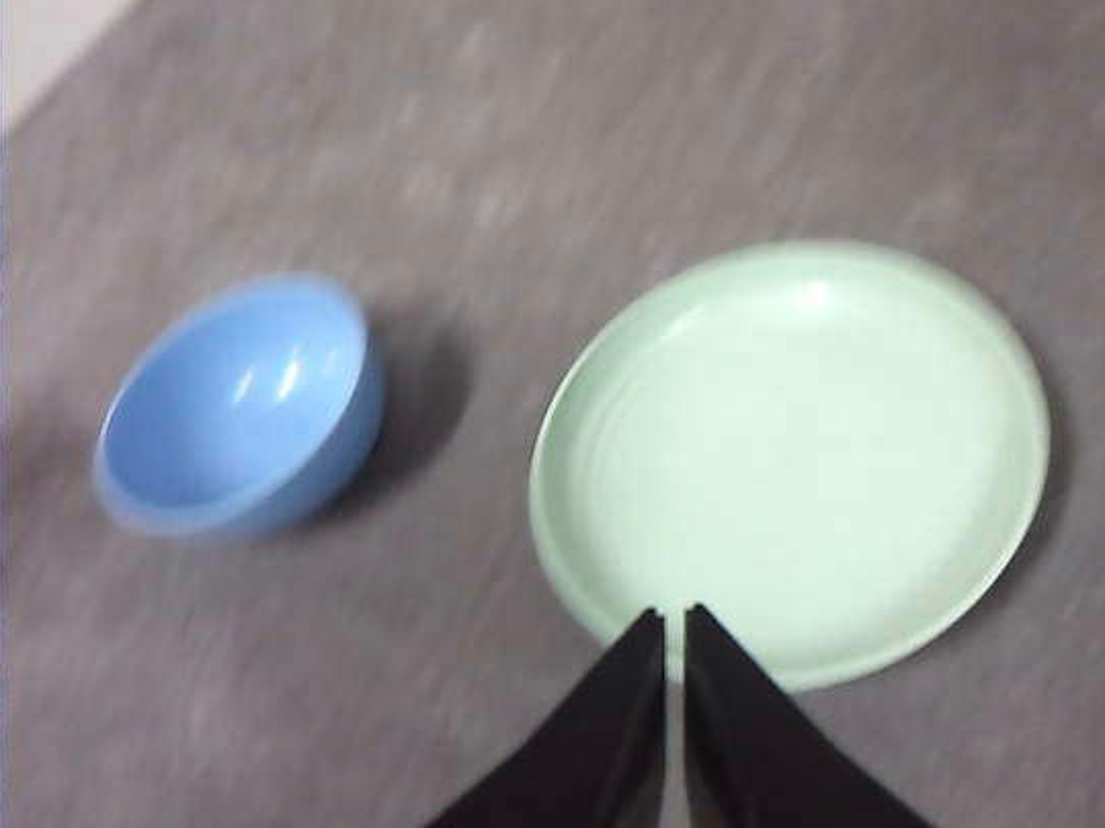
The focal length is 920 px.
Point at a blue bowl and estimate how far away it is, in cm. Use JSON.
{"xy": [240, 406], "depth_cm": 47.5}
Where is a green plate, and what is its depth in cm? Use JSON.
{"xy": [798, 449], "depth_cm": 38.0}
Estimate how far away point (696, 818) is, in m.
0.113
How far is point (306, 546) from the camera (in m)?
0.433
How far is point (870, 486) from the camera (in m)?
0.361
